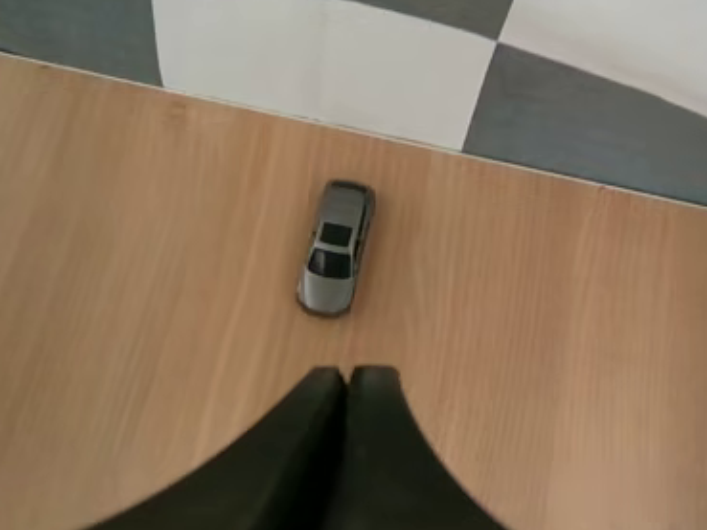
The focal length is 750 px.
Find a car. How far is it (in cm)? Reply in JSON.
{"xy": [347, 203], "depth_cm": 35.4}
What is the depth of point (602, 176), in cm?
39.7
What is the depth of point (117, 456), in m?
0.325
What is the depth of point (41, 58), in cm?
37.3
